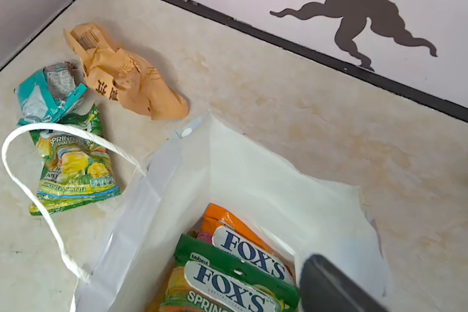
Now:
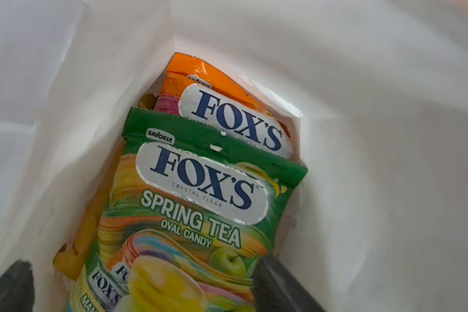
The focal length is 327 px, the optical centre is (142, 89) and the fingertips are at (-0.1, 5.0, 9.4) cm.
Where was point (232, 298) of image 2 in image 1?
out of view
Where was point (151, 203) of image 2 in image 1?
[194, 299]
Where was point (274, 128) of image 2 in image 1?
[278, 264]
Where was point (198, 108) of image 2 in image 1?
[225, 242]
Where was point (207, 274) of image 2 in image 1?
out of view
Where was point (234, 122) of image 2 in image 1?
[250, 255]
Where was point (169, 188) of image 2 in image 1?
[206, 292]
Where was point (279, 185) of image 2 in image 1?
[283, 303]
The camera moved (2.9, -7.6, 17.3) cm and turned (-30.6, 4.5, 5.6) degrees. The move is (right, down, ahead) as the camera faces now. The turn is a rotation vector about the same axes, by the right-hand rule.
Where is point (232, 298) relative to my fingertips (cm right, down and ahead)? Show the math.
In image 1: out of view, so can't triangulate
Depth ≈ 20.7 cm
Right of the camera ≈ 5.7 cm
Down from the camera ≈ 12.4 cm
Offset = (right, down, depth) - fingertips = (5.7, 12.4, 20.7) - (-0.1, 5.0, 9.4) = (5.8, 7.4, 11.3) cm
Between the fingers? no
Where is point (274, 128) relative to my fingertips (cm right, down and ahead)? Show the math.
In image 1: (278, 264)
Lens distortion: small, but non-square pixels can throw off triangulation
Depth ≈ 26.6 cm
Right of the camera ≈ 10.8 cm
Down from the camera ≈ 3.0 cm
Offset = (right, down, depth) - fingertips = (10.8, 3.0, 26.6) - (-0.1, 5.0, 9.4) = (10.9, -2.0, 17.2) cm
Between the fingers? no
